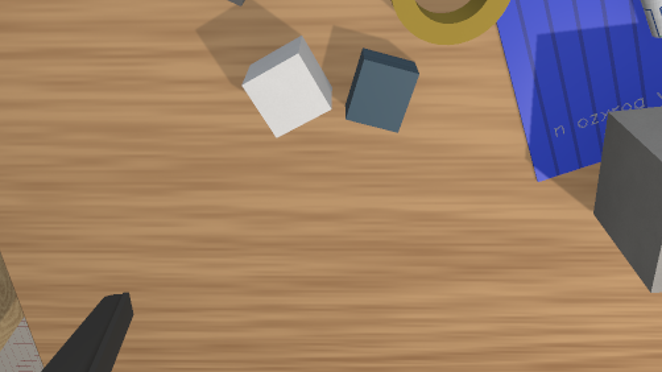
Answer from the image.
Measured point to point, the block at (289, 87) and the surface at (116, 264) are 16 cm apart.
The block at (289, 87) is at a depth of 24 cm.
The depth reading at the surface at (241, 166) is 29 cm.
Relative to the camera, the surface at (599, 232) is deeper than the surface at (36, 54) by 5 cm.
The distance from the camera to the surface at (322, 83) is 25 cm.
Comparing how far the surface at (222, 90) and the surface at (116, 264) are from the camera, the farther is the surface at (116, 264).
